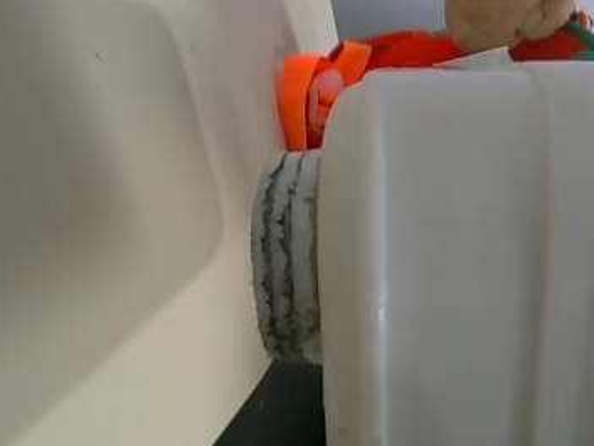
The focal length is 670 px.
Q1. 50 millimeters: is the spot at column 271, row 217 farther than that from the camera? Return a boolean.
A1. True

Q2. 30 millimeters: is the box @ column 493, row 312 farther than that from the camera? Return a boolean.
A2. True

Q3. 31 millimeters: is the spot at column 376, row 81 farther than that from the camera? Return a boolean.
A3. True

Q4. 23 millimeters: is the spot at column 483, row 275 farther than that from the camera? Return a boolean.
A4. True

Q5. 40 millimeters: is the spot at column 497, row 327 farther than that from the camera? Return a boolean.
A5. True

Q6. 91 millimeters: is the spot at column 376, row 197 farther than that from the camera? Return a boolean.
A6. False

